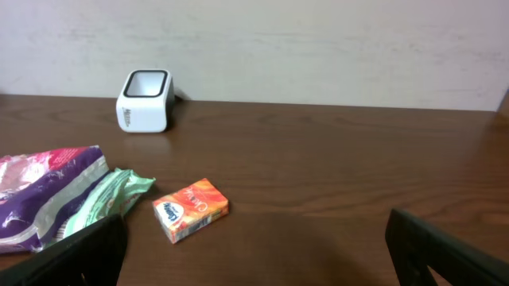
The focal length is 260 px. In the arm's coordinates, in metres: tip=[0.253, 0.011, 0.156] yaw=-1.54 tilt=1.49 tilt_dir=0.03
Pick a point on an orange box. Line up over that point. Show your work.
Orange box: pixel (188, 209)
Going straight down, the gripper lands: below the image
Error right in the image: about -0.073 m
Error up in the image: about 0.146 m
Image right, in the arm's axes = (cos(yaw), sin(yaw)) = (cos(-1.54), sin(-1.54)) = (0.031, -1.000)
Image up, in the arm's axes = (-sin(yaw), cos(yaw)) = (1.000, 0.031)
Move = error right * image right + error up * image up = -0.073 * (0.031, -1.000) + 0.146 * (1.000, 0.031) = (0.144, 0.078) m
Target = tip + move = (0.253, 0.011) + (0.144, 0.078) = (0.397, 0.089) m
Distance to move = sqrt(0.144^2 + 0.078^2) = 0.164 m
Lined up to begin with (within 0.02 m)? 0.164 >= 0.02, so no
